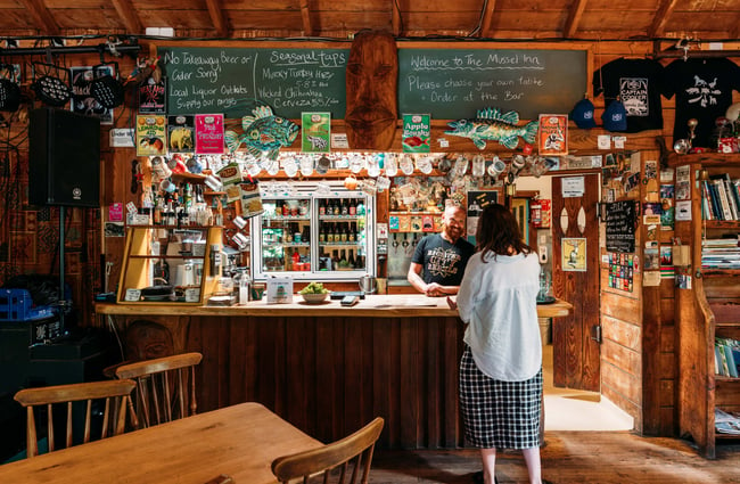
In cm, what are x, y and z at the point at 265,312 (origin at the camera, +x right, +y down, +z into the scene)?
(-72, 49, 313)

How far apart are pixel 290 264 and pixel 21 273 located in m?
3.08

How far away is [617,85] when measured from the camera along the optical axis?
3.52 m

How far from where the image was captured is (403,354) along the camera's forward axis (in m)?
3.23

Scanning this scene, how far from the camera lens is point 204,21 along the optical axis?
11.7 ft

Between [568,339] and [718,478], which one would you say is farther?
[568,339]

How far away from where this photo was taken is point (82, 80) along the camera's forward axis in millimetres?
3490

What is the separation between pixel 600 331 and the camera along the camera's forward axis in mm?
4238

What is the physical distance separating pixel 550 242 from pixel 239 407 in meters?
6.63

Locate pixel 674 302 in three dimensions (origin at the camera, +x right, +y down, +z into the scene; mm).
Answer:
(2362, 468, 3521)

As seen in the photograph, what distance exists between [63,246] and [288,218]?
3117 millimetres

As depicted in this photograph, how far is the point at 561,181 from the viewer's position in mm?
4578

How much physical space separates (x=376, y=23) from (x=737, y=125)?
289 cm

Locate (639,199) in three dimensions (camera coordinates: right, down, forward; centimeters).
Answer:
(213, -33, 358)

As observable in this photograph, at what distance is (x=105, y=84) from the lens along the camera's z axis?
3.37 metres

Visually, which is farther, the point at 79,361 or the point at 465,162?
the point at 465,162

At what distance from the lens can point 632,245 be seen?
3.65 m

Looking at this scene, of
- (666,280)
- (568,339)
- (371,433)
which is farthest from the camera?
(568,339)

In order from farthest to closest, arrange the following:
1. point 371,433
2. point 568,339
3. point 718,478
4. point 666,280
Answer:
point 568,339 > point 666,280 > point 718,478 > point 371,433

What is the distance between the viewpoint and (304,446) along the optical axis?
1.65 metres

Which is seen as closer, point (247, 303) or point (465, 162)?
point (247, 303)

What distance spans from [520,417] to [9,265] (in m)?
3.89

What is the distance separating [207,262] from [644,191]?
337cm
